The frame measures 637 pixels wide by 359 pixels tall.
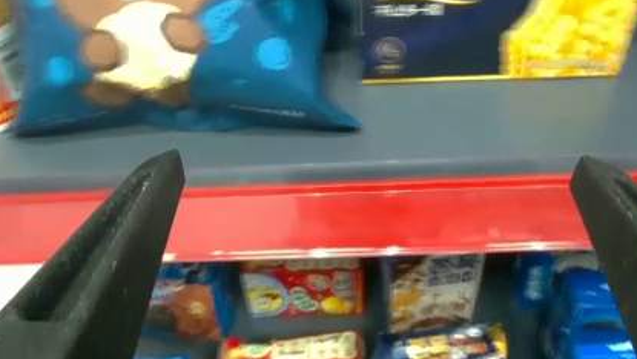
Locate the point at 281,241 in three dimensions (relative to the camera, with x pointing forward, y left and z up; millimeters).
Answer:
(246, 17, -30)

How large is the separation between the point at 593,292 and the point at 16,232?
1.529 feet

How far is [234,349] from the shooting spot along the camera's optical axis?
0.496 metres

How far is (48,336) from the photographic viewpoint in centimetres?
7.2

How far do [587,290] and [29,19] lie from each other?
0.483m

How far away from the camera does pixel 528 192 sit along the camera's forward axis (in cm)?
23.6

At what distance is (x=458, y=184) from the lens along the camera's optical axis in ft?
0.779

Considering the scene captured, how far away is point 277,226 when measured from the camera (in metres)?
0.244

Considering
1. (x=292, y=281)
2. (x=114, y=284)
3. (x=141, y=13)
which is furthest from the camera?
(x=292, y=281)

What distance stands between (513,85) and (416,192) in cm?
10.7

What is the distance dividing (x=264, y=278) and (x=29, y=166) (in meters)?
0.329

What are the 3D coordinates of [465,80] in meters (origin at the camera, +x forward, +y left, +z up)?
(0.296, -0.088, 0.059)

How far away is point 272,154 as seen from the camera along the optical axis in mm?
252

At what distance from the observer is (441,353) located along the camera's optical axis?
16.11 inches

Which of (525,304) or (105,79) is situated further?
(525,304)

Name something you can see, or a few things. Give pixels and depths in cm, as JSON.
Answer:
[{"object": "bear-printed bag", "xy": [154, 9], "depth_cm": 22.4}]

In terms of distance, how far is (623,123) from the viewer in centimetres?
26.4

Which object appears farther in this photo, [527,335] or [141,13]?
[527,335]
